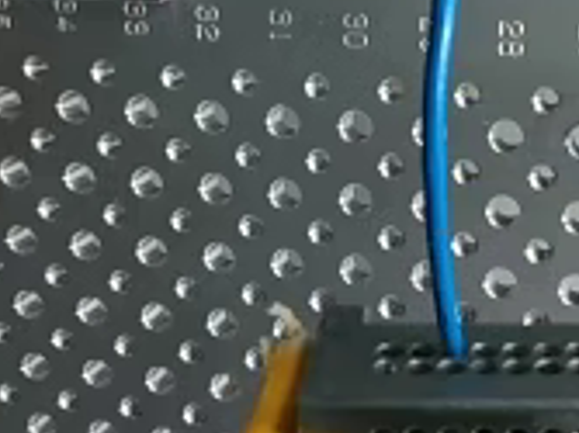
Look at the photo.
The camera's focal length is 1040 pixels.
the spot at pixel (x=566, y=181) range from camera	10.2 in
distance from the spot at pixel (x=289, y=230) to the spot at pixel (x=341, y=8)	2.5 in
the spot at pixel (x=123, y=53) depth (from camera)	11.4 in
est. distance the spot at pixel (x=175, y=403) to the spot at pixel (x=566, y=181)	5.3 in
camera depth of the spot at pixel (x=213, y=181)	11.6 in
the spot at pixel (x=175, y=403) distance from viewpoint	12.5 in
